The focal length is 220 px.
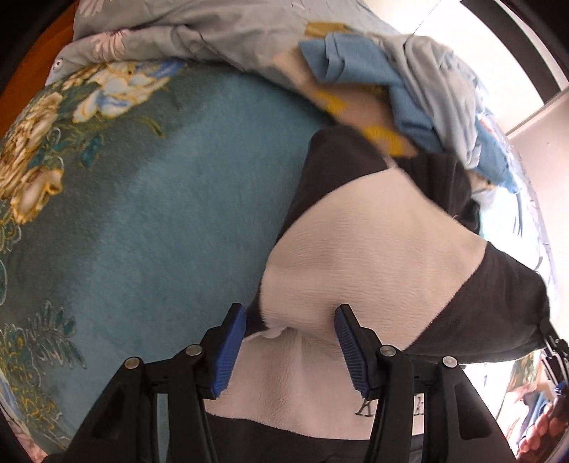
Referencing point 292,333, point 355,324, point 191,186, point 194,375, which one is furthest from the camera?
point 191,186

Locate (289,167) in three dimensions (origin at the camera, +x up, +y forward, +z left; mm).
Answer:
(98, 249, -2)

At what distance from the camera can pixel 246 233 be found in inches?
8.52

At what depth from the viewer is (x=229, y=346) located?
8.4 centimetres

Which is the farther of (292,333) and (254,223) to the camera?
(254,223)

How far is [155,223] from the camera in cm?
19.3

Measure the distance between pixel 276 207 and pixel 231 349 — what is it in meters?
0.17

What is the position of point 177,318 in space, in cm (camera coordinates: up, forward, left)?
(-6.4, 17.7, 10.2)

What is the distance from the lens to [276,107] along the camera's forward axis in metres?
0.27

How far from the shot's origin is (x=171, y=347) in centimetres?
16.8

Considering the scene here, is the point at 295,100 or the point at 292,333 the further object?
the point at 295,100

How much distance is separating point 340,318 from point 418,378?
5.0 centimetres

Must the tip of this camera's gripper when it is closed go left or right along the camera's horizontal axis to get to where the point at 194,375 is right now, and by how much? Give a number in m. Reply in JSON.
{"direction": "left", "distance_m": 0.032}

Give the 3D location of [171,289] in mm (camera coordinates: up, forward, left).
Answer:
(-37, 183, 110)

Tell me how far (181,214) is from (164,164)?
0.07m

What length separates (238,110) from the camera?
255 millimetres

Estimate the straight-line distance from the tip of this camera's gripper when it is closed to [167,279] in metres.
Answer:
0.12

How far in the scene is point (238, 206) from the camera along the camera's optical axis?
0.22 metres

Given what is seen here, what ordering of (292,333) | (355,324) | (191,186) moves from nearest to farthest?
1. (355,324)
2. (292,333)
3. (191,186)

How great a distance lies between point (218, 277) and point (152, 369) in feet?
0.45

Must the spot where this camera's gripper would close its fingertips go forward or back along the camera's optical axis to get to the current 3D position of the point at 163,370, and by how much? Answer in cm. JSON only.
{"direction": "back", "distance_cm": 6.5}

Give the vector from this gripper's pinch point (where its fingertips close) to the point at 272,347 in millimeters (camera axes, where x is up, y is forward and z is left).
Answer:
(-37, 21, 11)

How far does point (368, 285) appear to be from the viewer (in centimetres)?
11.2

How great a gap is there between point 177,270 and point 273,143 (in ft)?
0.61

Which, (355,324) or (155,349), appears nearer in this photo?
(355,324)

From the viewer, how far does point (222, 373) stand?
7.0cm

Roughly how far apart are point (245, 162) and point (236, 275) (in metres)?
0.13
